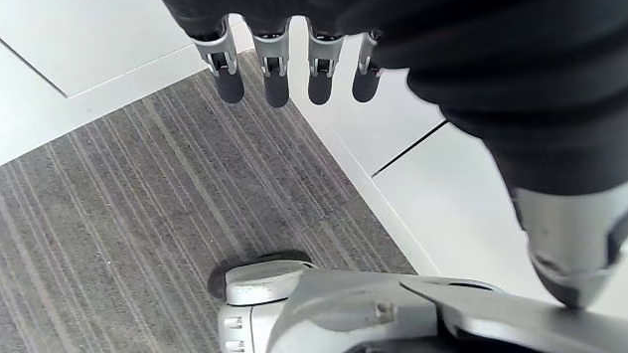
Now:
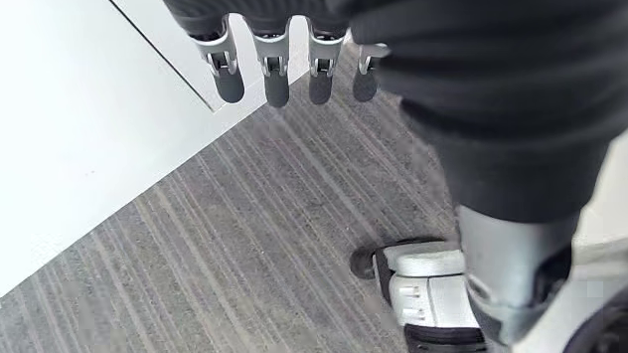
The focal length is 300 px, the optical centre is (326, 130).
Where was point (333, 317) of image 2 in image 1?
[180, 335]
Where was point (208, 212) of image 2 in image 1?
[49, 213]
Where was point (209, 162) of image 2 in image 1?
[61, 155]
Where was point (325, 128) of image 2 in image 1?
[206, 134]
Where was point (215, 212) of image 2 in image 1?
[58, 212]
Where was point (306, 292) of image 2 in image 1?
[153, 308]
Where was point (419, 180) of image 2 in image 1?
[292, 197]
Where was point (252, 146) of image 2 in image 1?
[119, 144]
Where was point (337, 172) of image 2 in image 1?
[211, 181]
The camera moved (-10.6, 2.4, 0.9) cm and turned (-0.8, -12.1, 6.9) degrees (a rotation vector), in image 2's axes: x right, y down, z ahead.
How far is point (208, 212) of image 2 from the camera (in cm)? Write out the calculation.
Match in image 1: (49, 213)
Lens distortion: small
With the camera's turn undone = (49, 213) rotated by (0.8, 12.1, -6.9) degrees = (158, 221)
Parallax in x = 158 - 208 = -50 px
Pixels from centre = 158 - 326 = -168 px
Depth = (focal length · move right - pixels from centre · move ahead) / parallax = (300 · (-10.6) - (-168) · 0.9) / (-50) = (-3180 - (-151.2)) / (-50) = -3028.8 / (-50) = 60.6 cm
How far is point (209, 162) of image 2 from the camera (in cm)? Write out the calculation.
Match in image 1: (61, 155)
Lens distortion: small
With the camera's turn undone = (61, 155) rotated by (0.8, 12.1, -6.9) degrees = (161, 171)
Parallax in x = 161 - 209 = -48 px
Pixels from centre = 161 - 326 = -165 px
Depth = (focal length · move right - pixels from centre · move ahead) / parallax = (300 · (-10.6) - (-165) · 0.9) / (-48) = (-3180 - (-148.5)) / (-48) = -3031.5 / (-48) = 63.2 cm
